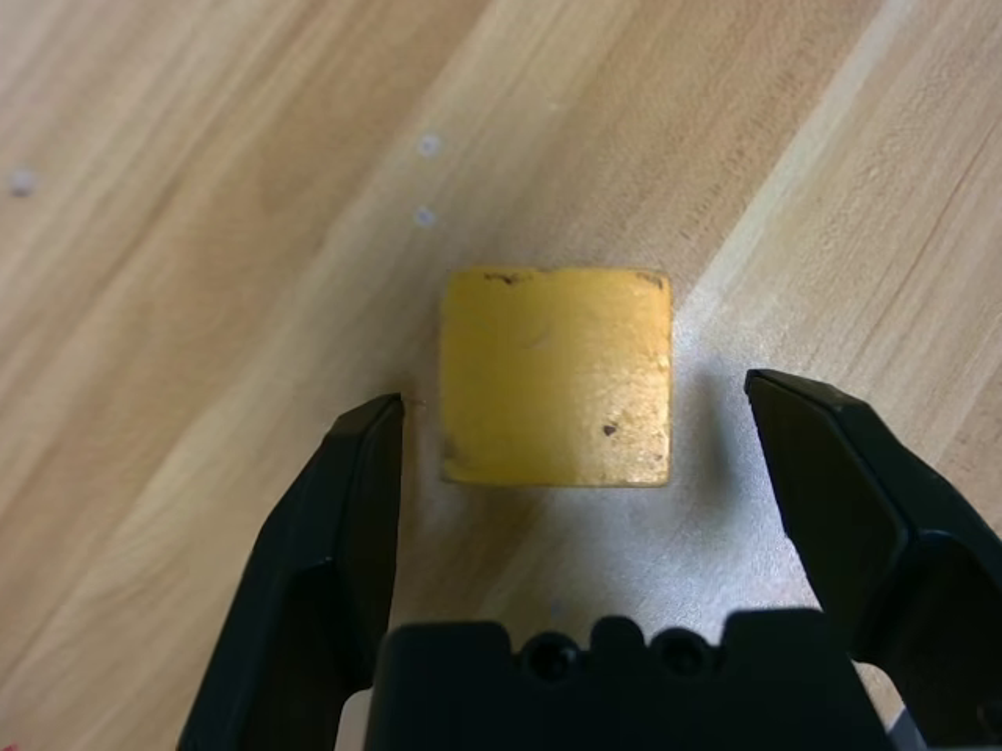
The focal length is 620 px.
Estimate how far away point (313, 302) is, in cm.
14.6
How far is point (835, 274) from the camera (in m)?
0.144
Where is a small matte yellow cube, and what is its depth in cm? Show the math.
Position in the image: (556, 377)
Edge pixels: (555, 269), (555, 487)
Apparent size = 487 - 269 = 218 px
Actual size ≈ 4.2 cm
Distance = focal length * actual size / apparent size = 620 * 4.2 / 218 = 11.9 cm
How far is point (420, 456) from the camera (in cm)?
14.4
